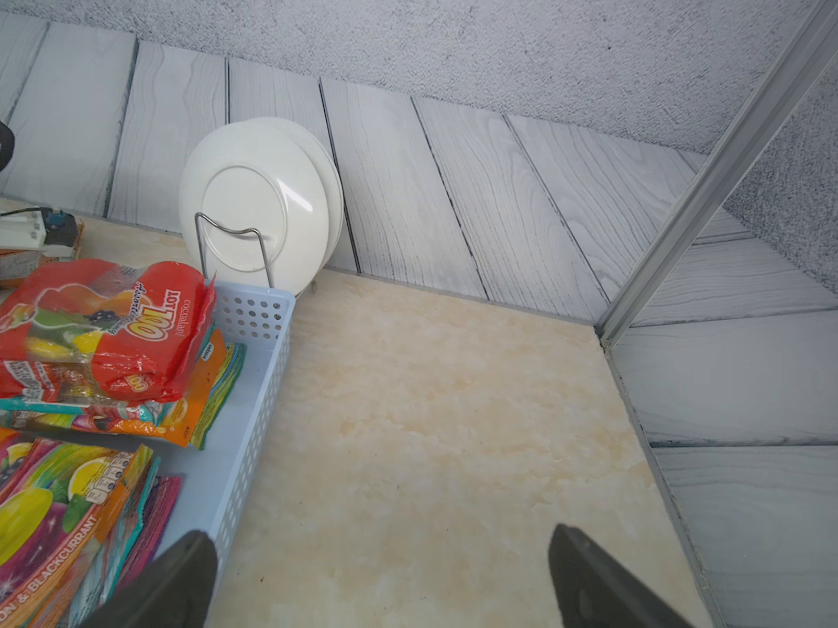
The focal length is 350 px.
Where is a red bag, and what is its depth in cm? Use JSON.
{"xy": [99, 328], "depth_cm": 27.8}
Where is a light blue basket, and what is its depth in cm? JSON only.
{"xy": [253, 312], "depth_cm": 39.8}
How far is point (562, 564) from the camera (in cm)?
8.4
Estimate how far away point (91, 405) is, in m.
0.296
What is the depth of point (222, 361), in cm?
38.1
